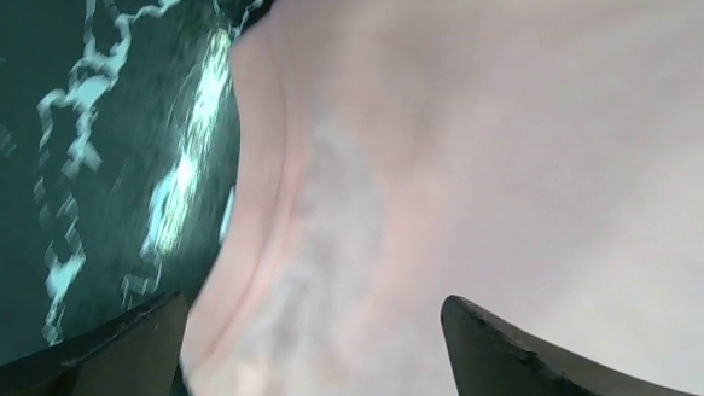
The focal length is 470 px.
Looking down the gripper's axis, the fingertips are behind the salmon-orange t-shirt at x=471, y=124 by 7.8 centimetres.
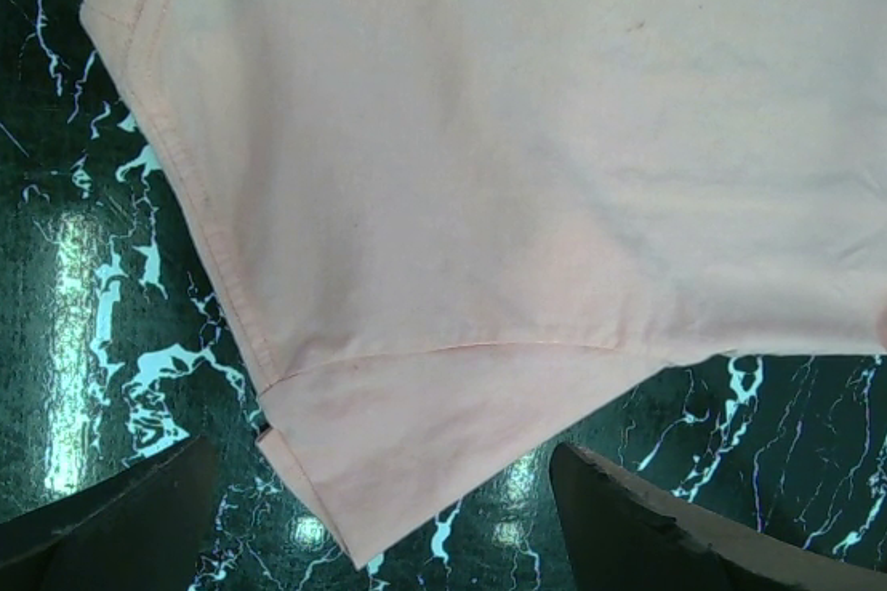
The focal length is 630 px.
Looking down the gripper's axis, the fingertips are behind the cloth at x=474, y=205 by 14.8 centimetres.
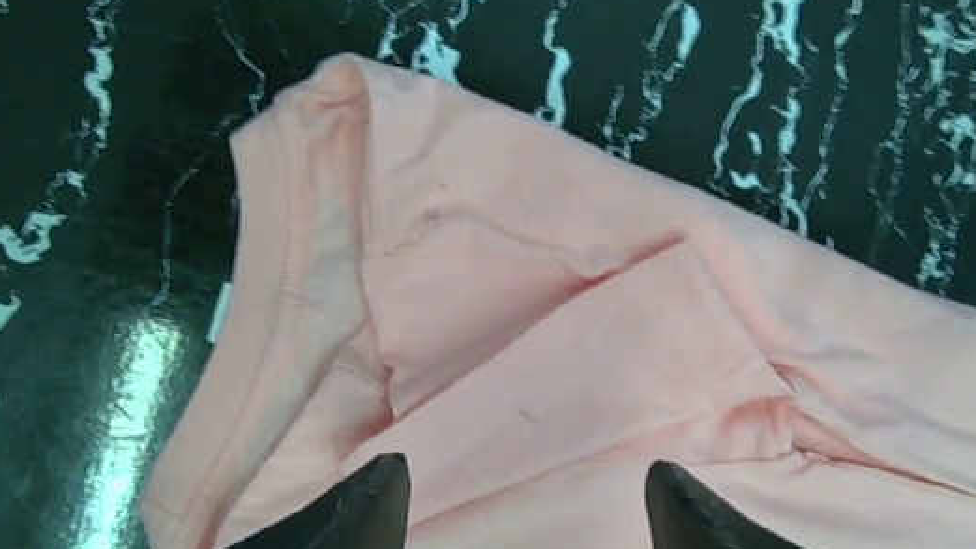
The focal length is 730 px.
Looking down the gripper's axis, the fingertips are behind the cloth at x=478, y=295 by 15.2 centimetres.
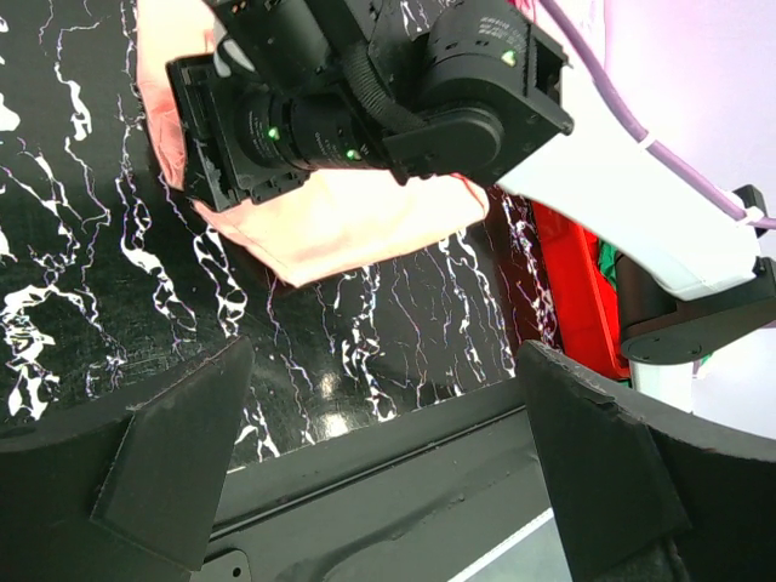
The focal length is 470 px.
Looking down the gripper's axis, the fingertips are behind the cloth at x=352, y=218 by 29.9 centimetres.
